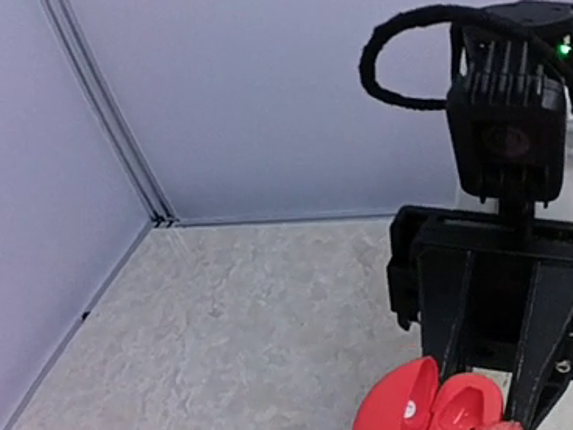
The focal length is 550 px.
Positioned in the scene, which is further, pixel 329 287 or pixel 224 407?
pixel 329 287

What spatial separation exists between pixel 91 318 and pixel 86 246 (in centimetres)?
12.4

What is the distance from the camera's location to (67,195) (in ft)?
2.71

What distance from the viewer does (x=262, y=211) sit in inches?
36.43

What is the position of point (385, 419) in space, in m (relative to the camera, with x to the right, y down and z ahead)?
(0.026, 0.058, 0.146)

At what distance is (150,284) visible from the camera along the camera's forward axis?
2.675ft

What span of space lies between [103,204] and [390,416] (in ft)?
2.70

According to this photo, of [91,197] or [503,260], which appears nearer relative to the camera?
[503,260]

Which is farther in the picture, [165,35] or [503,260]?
[165,35]

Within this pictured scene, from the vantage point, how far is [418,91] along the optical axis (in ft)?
2.24

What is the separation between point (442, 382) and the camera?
0.17 m

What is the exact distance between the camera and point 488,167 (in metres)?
0.17

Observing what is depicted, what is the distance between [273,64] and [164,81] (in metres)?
0.19

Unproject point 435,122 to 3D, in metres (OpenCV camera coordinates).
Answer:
(0.194, -0.122, 0.698)

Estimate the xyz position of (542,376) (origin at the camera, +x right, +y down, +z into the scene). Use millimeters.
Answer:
(81, 53, 158)

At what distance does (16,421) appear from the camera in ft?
2.17

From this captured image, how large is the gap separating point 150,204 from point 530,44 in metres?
0.90

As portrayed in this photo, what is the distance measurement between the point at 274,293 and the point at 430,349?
0.53 m

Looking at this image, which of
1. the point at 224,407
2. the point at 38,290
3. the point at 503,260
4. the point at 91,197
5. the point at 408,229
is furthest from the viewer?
the point at 91,197

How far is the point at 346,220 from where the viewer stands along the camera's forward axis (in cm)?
82.9

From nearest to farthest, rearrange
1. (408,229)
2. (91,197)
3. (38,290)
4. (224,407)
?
1. (408,229)
2. (224,407)
3. (38,290)
4. (91,197)

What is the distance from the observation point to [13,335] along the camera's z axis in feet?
2.36

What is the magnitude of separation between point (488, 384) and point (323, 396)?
0.41 meters
